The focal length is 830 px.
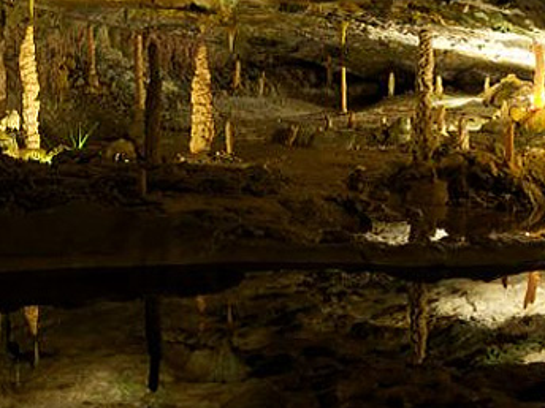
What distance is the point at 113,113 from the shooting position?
20977mm

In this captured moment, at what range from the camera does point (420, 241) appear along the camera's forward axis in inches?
415

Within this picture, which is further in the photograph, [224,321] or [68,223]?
[68,223]

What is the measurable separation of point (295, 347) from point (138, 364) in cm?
127

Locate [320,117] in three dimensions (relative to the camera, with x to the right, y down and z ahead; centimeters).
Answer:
(134, -240, 2287)

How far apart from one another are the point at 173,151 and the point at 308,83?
6.00 m

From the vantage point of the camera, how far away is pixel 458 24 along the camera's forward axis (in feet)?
46.0

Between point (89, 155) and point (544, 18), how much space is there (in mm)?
8573

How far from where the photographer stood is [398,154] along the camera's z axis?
62.6 feet

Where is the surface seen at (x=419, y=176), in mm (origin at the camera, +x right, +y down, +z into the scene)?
(2708, -514, 15203)

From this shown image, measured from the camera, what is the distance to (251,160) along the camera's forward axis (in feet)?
59.9

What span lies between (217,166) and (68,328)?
7732 mm

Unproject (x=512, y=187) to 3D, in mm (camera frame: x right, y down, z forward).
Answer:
(4295, -299, 14678)

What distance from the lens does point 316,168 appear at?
17401 millimetres

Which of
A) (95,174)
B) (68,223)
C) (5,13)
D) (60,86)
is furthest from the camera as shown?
(60,86)

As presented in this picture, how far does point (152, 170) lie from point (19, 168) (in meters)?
2.10

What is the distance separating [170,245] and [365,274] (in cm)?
238

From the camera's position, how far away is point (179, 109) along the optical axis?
871 inches

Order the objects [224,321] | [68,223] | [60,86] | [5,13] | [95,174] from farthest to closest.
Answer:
[60,86], [5,13], [95,174], [68,223], [224,321]

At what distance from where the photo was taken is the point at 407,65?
2238cm

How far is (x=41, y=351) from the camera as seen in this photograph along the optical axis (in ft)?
22.6

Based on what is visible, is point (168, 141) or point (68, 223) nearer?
point (68, 223)

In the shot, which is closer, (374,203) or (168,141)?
(374,203)
